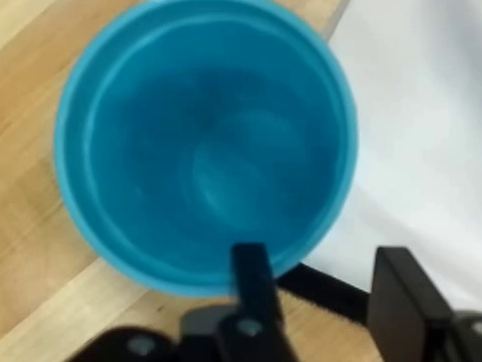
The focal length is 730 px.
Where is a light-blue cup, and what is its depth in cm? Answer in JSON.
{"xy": [206, 140], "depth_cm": 25.4}
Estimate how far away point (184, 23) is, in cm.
19.2
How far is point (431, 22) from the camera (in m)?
0.309
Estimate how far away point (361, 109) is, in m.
0.313
